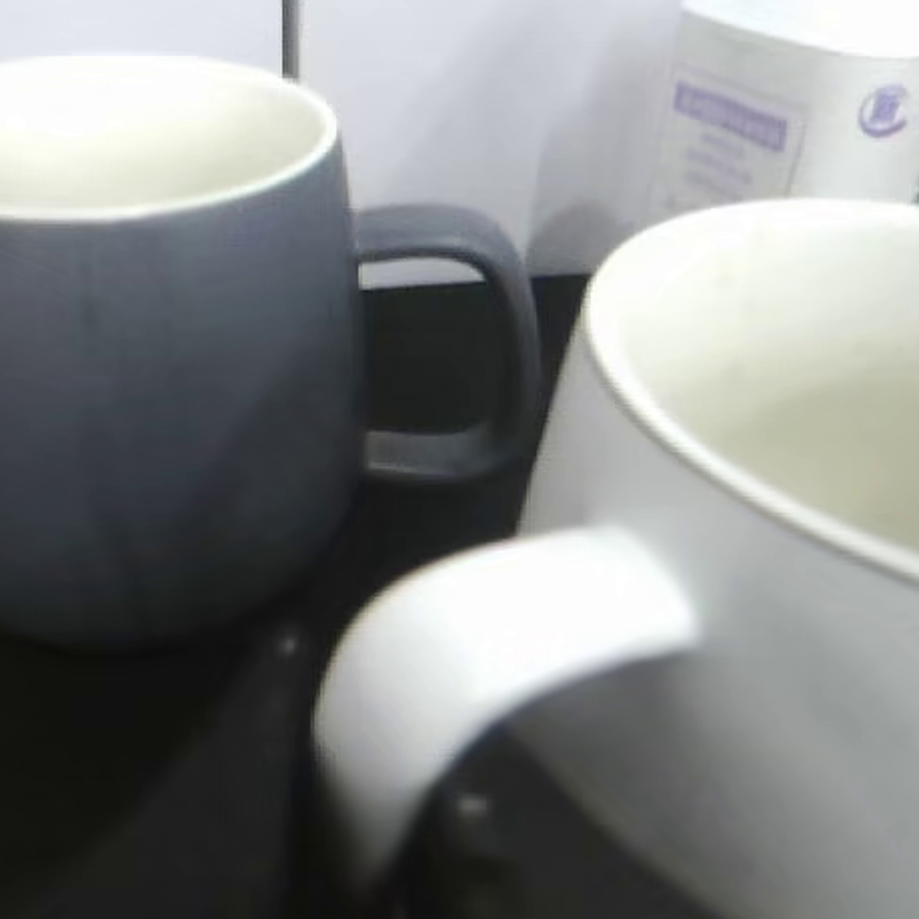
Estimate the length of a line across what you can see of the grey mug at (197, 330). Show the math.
Physical span ~ 10.8 cm
Edges: (152, 59), (244, 612)
Apparent span = sqrt((244 - 152)**2 + (612 - 59)**2) = 561 px
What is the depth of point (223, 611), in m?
0.175
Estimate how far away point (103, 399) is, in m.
0.147
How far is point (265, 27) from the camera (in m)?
0.252
